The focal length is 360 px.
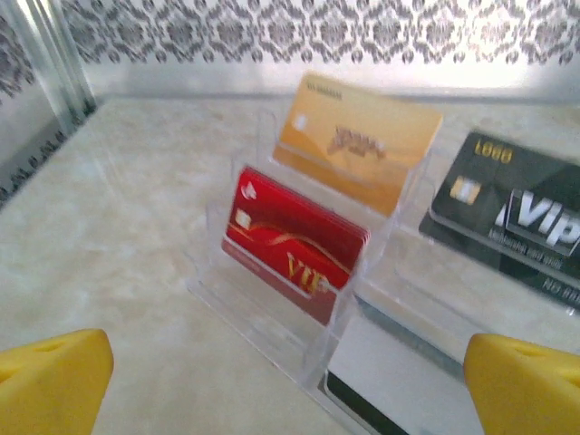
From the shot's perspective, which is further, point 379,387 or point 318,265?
point 318,265

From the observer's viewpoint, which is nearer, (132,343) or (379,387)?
(379,387)

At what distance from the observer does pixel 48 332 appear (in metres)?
0.22

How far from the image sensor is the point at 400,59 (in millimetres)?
419

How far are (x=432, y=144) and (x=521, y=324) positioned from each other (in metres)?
0.13

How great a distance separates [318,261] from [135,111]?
1.134ft

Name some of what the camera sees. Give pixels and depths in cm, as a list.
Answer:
- card holder (217,272): 24.5 cm
- pale card (399,362): 15.5 cm
- black card (511,213): 15.3 cm
- tan card (359,140): 19.1 cm
- red card (294,240): 19.0 cm

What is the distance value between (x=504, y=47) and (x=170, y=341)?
0.46 m

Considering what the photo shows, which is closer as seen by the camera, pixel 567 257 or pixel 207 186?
pixel 567 257

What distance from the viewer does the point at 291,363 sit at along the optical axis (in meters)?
0.20

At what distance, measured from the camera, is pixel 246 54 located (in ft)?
1.40

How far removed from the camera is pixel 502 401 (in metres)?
0.08

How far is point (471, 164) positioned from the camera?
163 millimetres

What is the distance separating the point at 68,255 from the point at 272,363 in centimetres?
17.4

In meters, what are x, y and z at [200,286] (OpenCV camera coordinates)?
(-0.055, 0.044, 0.237)

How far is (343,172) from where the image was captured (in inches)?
7.71

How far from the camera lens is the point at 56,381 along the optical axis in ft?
0.24

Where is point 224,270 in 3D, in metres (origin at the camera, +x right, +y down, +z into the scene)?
(-0.041, 0.034, 0.246)
